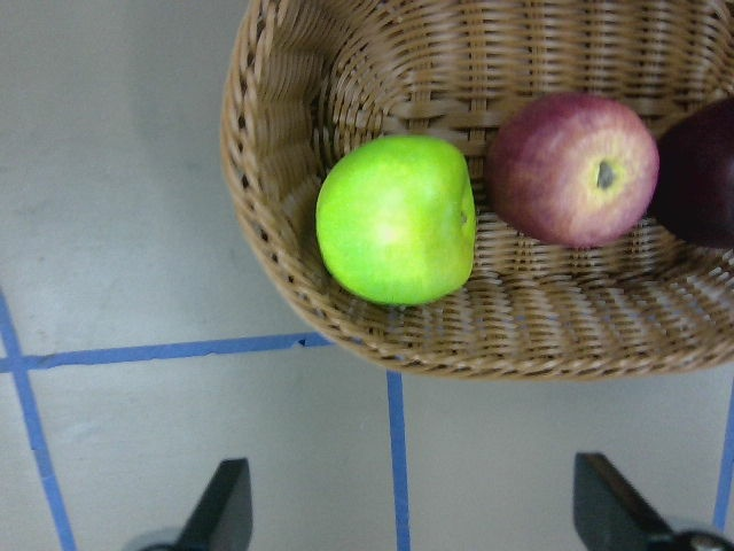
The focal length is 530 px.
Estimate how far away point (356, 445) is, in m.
0.362
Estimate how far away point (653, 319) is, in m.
0.306
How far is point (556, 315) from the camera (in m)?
0.303
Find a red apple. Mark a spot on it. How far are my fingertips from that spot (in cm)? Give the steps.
Where the fingertips would meet: at (408, 467), depth ≈ 16.0 cm
Red apple: at (571, 161), depth ≈ 24.1 cm
Ahead = object depth - fingertip depth = 24.1 - 16.0 = 8.1 cm
Right of the fingertips ≈ 7.9 cm
Down from the fingertips ≈ -10.9 cm
Total distance = √(ahead² + right² + down²) = √(8.1² + 7.9² + (-10.9)²) = 15.7 cm
